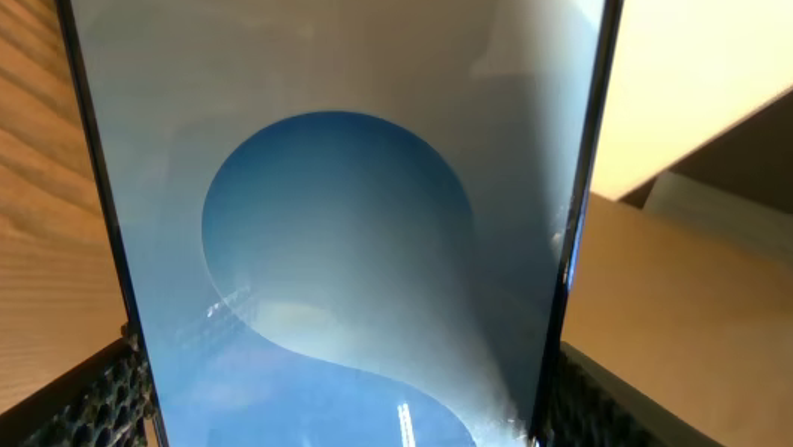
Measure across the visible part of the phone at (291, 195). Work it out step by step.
True span: about 7.7 cm
Edges: (100, 195), (586, 195)
Span in pixels = 586 - 100 = 486 px
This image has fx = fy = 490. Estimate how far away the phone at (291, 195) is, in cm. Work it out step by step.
Distance = focal length * true span / span in pixels = 490 * 7.7 / 486 = 7.8 cm
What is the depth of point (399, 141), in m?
0.07
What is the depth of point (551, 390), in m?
0.09
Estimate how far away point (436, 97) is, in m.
0.07
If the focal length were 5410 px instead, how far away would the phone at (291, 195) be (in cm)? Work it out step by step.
Distance = focal length * true span / span in pixels = 5410 * 7.7 / 486 = 85.7 cm
